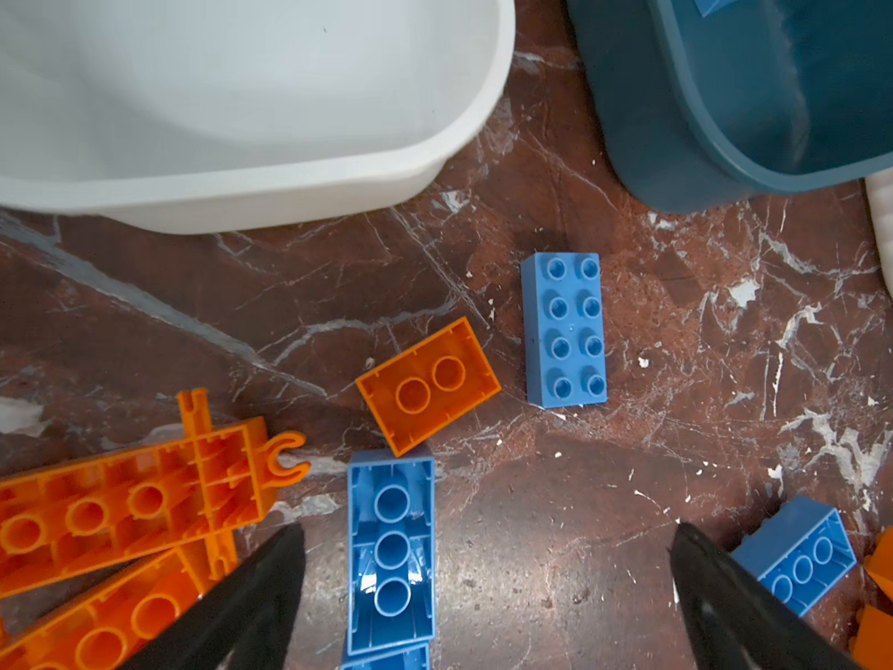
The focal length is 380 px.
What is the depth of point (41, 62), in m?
0.131
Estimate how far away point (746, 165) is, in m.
0.135
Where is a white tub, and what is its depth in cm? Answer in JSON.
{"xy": [167, 115], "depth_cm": 14.5}
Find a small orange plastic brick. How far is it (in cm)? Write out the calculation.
Pixel: (438, 380)
Opposite edges: (376, 418), (484, 356)
Size in the image = √((484 - 376)² + (418 - 356)²) = 125 px
True size ≈ 4.8 cm
Depth = focal length · true size / size in the image = 380 · 4.8 / 125 = 14.6 cm
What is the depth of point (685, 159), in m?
0.148
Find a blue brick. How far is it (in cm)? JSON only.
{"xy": [561, 277], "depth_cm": 16.2}
